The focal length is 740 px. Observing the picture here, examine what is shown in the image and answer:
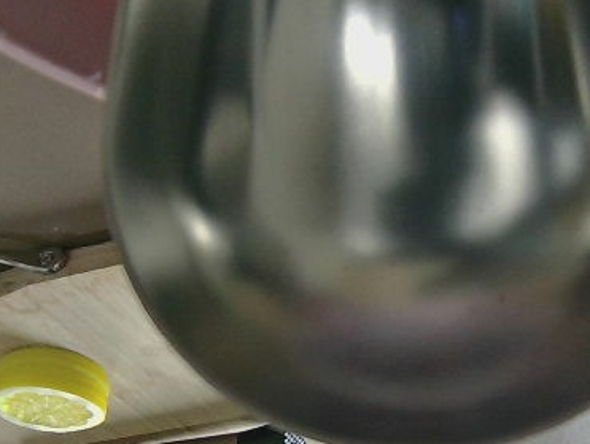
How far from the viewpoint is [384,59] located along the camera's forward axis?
0.275 feet

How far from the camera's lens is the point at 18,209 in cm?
32.8

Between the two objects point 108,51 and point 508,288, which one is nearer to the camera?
point 508,288

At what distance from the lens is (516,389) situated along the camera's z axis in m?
0.097

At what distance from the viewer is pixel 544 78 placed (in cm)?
8.4

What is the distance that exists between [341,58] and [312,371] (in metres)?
0.042

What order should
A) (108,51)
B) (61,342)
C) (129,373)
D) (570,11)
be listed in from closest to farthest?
1. (570,11)
2. (108,51)
3. (61,342)
4. (129,373)

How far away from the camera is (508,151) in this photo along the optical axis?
3.35 inches

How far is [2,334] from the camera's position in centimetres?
37.8

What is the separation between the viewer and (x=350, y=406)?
10.0cm

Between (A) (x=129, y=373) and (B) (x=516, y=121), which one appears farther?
(A) (x=129, y=373)

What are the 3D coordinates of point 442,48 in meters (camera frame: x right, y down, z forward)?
(0.017, -0.019, 0.083)

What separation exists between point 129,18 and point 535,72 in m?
0.054

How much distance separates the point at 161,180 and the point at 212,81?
0.016m

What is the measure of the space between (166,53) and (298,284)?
0.034 m

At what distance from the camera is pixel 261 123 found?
9.0cm

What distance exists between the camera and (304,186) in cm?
8.9

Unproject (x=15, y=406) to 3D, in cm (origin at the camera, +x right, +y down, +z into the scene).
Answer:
(-14.9, 9.8, 39.6)

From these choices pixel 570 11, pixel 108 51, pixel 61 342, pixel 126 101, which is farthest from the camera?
pixel 61 342

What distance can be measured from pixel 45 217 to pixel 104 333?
7.3cm

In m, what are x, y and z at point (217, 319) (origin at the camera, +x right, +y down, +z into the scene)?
(-0.011, 0.014, 0.102)

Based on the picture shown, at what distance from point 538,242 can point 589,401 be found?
3.3 centimetres
